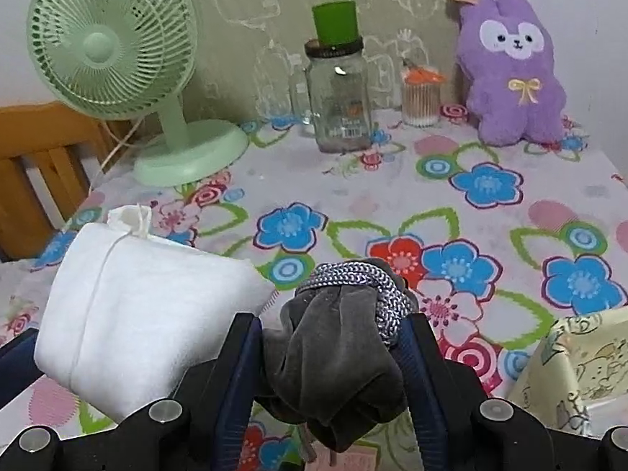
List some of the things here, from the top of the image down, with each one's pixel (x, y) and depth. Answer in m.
glass mason jar: [336, 75]; 0.517 m
toothpick container: [421, 96]; 0.586 m

